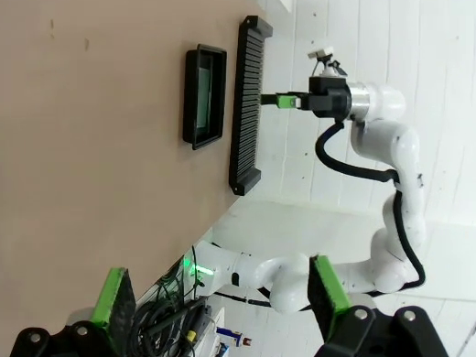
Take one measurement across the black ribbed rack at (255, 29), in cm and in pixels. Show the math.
True size ~ 46.6 cm
Opposite edges: (242, 195), (256, 16)
Apparent size = sqrt((256 - 242)**2 + (195 - 16)**2) = 180 px
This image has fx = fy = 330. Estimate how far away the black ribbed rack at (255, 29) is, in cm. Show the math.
Depth = focal length * true size / apparent size = 330 * 46.6 / 180 = 85.4 cm
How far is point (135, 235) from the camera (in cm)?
49.1
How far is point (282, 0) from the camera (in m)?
1.248
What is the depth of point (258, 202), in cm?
215.6
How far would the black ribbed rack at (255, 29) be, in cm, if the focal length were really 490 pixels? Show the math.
Depth = focal length * true size / apparent size = 490 * 46.6 / 180 = 126.9 cm
